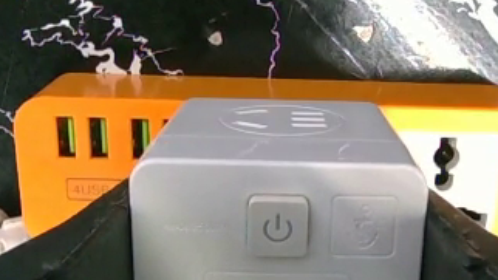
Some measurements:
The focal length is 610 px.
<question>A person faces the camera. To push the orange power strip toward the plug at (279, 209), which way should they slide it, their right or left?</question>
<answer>Left</answer>
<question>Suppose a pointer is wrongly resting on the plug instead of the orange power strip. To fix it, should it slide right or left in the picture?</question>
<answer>Left</answer>
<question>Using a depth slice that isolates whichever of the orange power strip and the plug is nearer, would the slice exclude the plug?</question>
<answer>No</answer>
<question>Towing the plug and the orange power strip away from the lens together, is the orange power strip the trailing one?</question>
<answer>No</answer>
